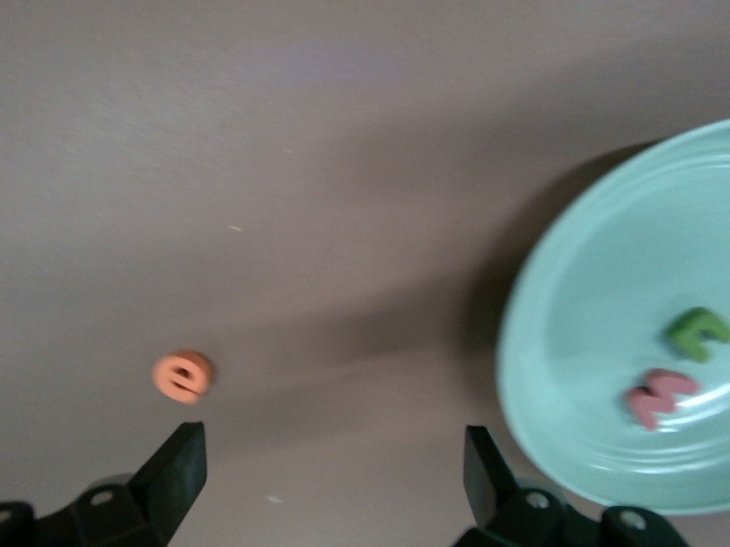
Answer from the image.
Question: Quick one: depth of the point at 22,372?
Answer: Roughly 9.1 in.

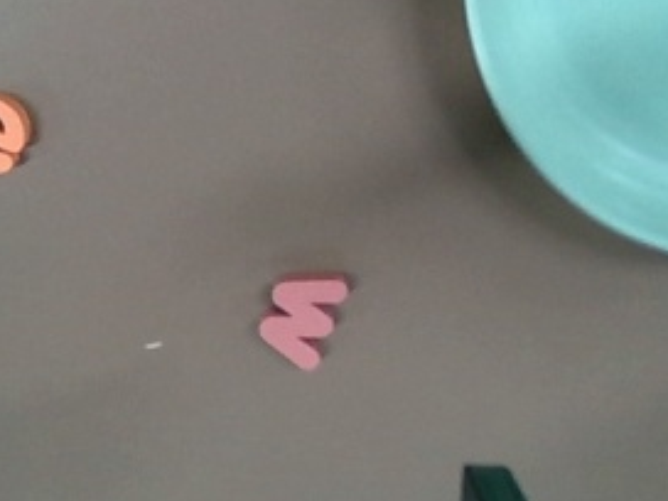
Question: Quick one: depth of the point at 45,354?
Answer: Roughly 13.5 in.

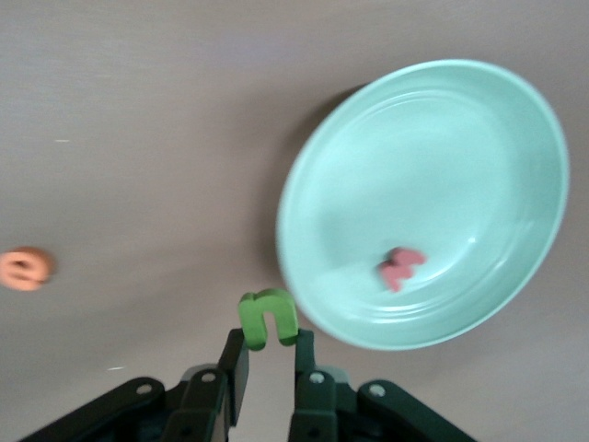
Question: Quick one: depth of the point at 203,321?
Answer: Roughly 10.1 in.

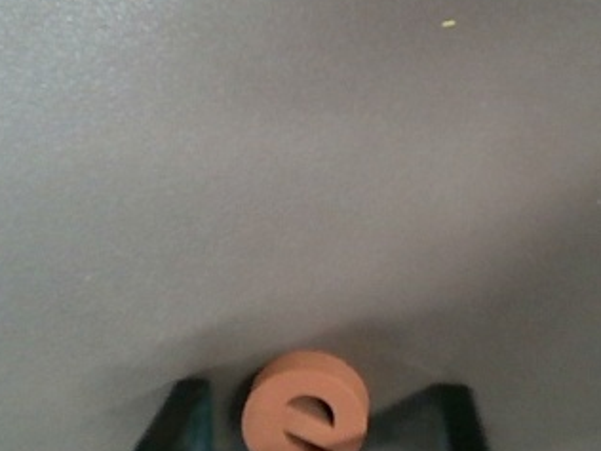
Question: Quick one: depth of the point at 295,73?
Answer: Roughly 5.4 in.

